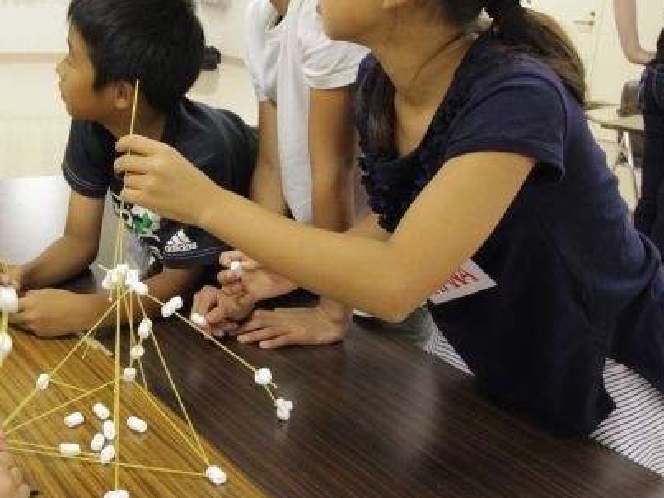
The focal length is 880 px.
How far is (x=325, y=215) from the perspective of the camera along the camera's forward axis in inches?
68.1

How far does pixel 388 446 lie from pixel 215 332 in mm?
403

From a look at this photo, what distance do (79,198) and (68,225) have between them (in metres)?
0.06

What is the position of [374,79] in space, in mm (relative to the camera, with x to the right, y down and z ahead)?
(68, -287, 1514)

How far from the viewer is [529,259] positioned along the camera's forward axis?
4.53ft

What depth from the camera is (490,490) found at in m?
1.18

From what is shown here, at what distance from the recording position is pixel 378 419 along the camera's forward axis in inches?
51.8

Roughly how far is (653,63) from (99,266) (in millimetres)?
2826

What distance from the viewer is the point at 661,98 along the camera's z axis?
380 cm

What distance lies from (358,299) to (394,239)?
94 mm

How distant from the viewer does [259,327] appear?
152 cm

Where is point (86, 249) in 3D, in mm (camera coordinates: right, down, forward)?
(-507, 3, 1763)

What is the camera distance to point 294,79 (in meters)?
1.72

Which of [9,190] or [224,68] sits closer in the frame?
[9,190]

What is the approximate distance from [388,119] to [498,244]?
0.28 metres

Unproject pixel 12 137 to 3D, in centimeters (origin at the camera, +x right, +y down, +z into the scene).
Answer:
(-256, -89, 670)

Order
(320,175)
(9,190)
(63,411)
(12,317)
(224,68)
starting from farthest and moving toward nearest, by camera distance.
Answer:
1. (224,68)
2. (9,190)
3. (320,175)
4. (12,317)
5. (63,411)

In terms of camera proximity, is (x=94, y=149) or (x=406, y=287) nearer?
(x=406, y=287)

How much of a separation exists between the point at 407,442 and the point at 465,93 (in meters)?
0.50

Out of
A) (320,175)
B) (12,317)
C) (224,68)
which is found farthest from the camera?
(224,68)

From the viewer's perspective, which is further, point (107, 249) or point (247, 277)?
point (107, 249)

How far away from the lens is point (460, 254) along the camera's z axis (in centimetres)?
123

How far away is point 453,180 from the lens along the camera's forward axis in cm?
122
